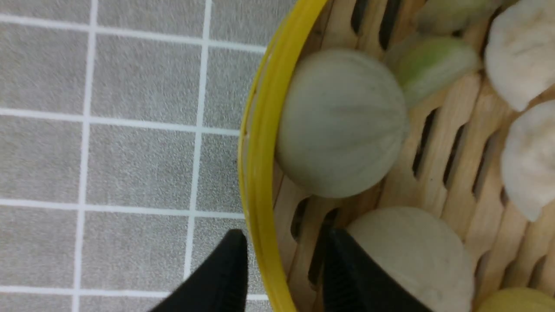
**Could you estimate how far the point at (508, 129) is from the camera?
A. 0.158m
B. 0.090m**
A

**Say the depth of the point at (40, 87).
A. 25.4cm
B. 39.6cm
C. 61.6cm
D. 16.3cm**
D

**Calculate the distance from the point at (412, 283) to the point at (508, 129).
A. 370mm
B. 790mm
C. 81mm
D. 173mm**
C

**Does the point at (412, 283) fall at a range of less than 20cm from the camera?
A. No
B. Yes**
B

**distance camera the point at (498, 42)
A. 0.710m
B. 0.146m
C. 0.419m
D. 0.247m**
B

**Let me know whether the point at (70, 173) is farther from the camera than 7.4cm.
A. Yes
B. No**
A

